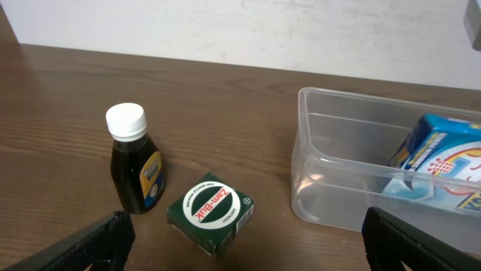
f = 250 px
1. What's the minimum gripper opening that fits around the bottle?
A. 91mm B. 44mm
B.
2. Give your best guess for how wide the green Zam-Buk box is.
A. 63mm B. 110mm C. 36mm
A.
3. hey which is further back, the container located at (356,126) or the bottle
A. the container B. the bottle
A.
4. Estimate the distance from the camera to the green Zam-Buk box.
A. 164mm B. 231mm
B.
